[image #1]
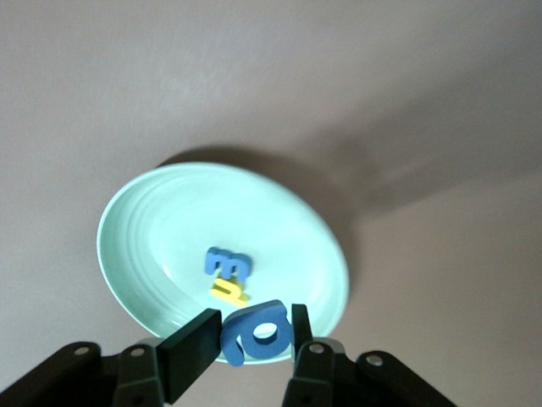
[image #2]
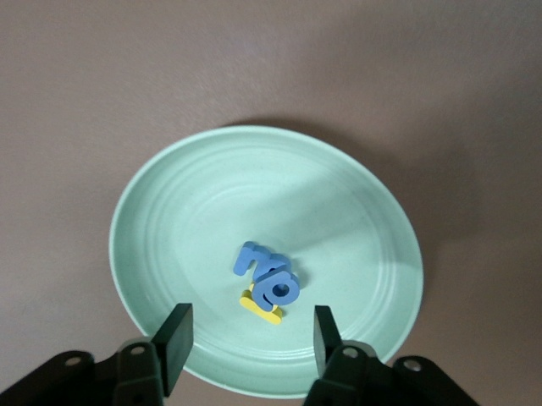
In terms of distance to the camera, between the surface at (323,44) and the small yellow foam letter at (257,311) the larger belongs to the small yellow foam letter at (257,311).
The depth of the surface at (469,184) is 19.1 centimetres.
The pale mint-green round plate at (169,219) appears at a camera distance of 22.6 centimetres.
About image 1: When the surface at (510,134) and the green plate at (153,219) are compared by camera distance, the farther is the green plate at (153,219).
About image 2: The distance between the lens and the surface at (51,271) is 26.7 centimetres.
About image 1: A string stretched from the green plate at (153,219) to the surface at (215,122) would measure 9.9 centimetres.
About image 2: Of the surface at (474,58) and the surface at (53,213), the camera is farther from the surface at (53,213).
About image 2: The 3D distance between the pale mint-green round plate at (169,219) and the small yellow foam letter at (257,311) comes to 8.9 centimetres.
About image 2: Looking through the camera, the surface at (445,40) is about 16.6 centimetres away.
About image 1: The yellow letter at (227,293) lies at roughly 28.0 centimetres from the camera.
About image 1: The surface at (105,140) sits 24.1 centimetres from the camera.
